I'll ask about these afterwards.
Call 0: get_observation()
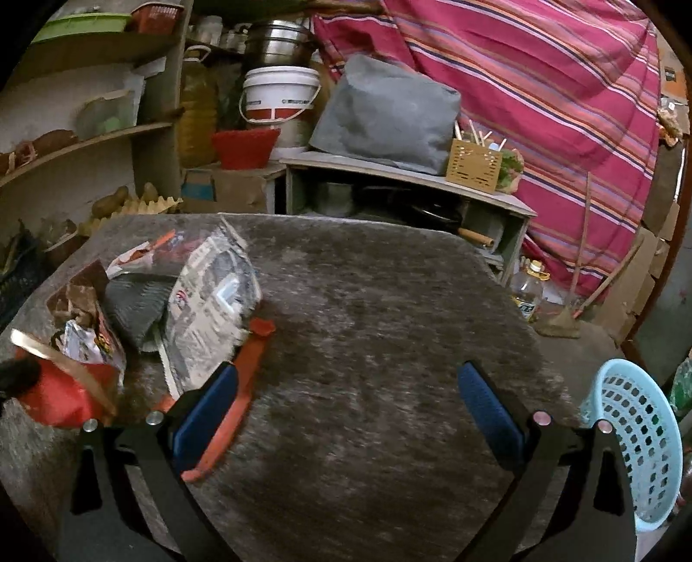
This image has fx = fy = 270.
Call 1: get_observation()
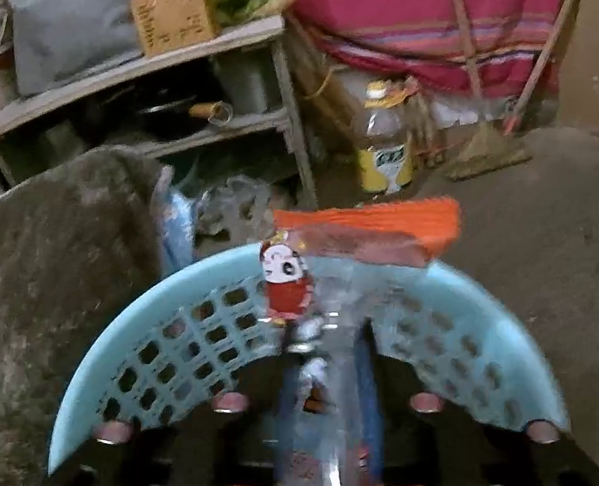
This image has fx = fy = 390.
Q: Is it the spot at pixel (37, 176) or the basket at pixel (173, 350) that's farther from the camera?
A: spot at pixel (37, 176)
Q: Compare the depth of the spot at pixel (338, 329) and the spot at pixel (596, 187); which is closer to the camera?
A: spot at pixel (338, 329)
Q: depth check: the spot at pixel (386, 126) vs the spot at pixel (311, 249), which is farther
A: spot at pixel (386, 126)
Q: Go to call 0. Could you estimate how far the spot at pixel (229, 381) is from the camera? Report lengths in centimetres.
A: 9.8
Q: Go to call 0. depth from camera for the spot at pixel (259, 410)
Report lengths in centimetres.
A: 16.0
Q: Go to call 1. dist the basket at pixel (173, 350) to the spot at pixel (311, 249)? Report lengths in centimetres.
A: 15.6
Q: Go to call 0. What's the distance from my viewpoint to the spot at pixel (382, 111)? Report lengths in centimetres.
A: 66.9
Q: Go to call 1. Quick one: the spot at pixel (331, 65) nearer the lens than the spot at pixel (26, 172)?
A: no
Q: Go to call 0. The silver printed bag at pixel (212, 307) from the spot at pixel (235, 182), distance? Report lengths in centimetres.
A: 62.7
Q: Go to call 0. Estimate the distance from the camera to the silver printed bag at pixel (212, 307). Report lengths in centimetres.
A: 15.5
